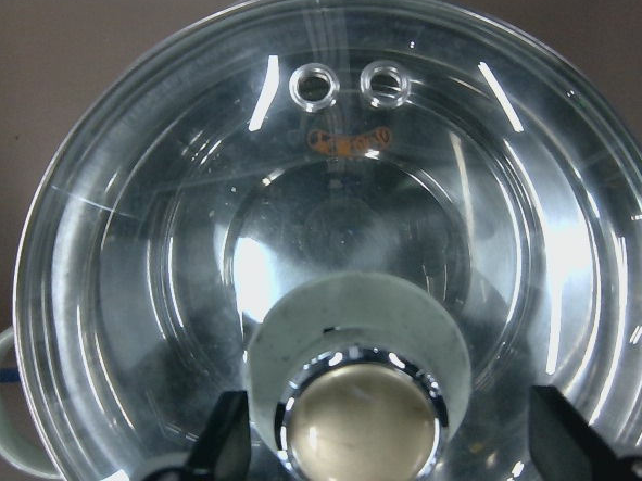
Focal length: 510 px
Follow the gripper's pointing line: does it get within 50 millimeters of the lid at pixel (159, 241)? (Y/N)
N
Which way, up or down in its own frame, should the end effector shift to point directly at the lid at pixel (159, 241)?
up
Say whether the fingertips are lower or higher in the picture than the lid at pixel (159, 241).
lower
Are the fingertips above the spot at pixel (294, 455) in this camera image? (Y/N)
Y
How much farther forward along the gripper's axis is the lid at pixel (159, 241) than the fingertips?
7.8 centimeters
